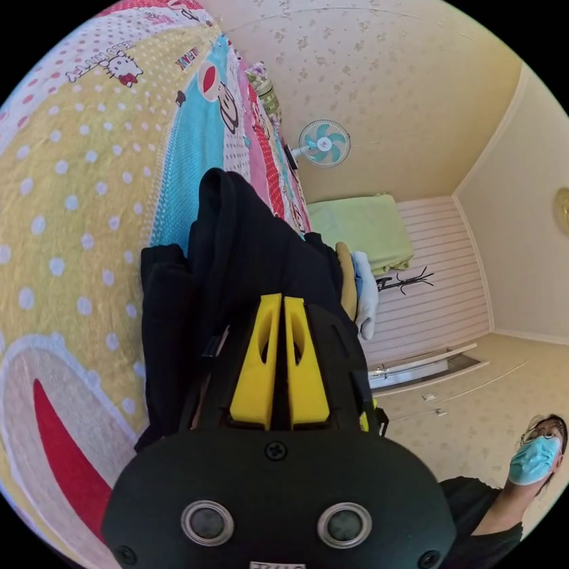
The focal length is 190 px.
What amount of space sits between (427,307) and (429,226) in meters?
1.057

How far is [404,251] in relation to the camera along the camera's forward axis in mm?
1878

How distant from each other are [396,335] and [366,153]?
1.948 metres

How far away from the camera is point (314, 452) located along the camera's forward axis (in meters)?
0.041

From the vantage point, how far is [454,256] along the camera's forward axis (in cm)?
189.7

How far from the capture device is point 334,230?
2.002m

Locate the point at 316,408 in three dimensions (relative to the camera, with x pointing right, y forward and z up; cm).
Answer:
(1.2, 6.0, -4.5)

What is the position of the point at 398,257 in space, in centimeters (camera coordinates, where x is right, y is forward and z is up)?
(124.1, 187.7, 31.9)

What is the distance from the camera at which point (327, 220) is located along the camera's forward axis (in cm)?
202.3

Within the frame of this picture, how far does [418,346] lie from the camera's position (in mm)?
1865

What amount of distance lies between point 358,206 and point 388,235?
456 mm

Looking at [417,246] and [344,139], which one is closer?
[344,139]

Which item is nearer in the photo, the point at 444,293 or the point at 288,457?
the point at 288,457

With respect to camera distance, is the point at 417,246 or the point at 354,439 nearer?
the point at 354,439

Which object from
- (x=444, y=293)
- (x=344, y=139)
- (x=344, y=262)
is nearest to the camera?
(x=344, y=262)

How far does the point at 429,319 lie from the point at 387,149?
75.56 inches

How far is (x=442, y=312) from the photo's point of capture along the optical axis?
6.082ft

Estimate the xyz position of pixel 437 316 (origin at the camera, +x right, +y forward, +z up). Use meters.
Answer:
(1.868, 1.863, -0.351)

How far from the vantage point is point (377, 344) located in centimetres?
199.0

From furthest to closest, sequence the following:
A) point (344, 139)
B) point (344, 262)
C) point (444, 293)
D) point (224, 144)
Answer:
point (444, 293), point (344, 139), point (344, 262), point (224, 144)

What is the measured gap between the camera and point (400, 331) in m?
1.954

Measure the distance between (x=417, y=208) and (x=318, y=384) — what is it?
2.890 metres

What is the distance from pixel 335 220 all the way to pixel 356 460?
2.178 metres
